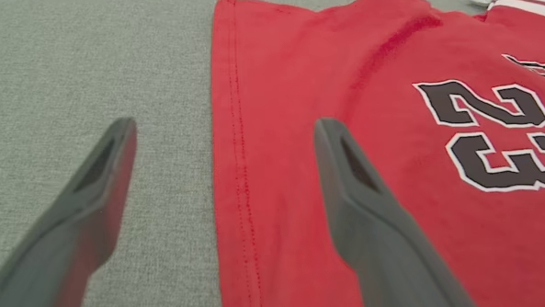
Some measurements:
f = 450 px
Distance of the spot at pixel x=165, y=232 from camera < 0.4 meters? Write 1 for yes and 0 for no. 1
What's the camera's distance to the spot at pixel x=353, y=166? Roughly 0.093 meters.
Is the spot at pixel x=376, y=248 nearer the camera than the spot at pixel x=489, y=148, or is it the reverse? The spot at pixel x=376, y=248.
Depth order question: does the spot at pixel x=266, y=89 come after the spot at pixel x=232, y=199 going away from the camera? Write 1 for yes and 0 for no. 1
